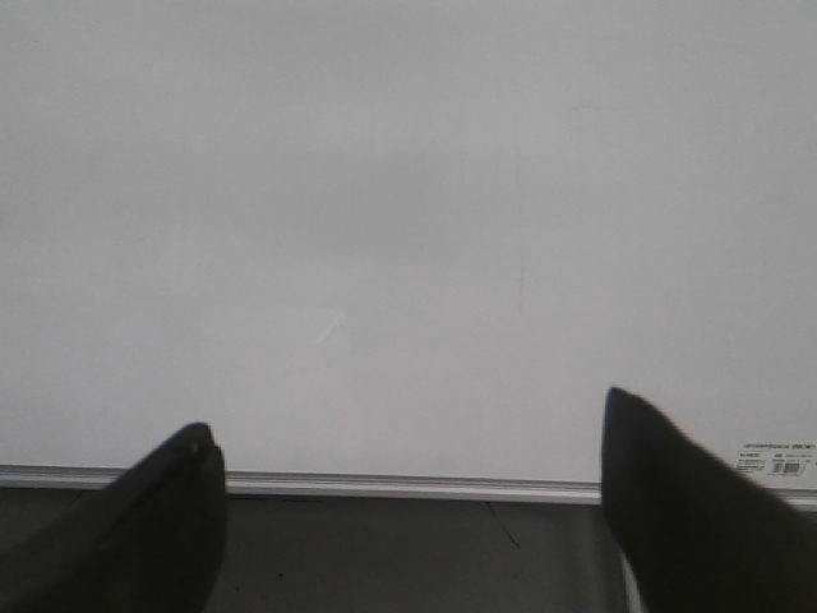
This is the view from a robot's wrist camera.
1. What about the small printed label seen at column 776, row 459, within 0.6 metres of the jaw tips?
Yes.
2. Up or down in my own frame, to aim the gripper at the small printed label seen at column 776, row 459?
Down.
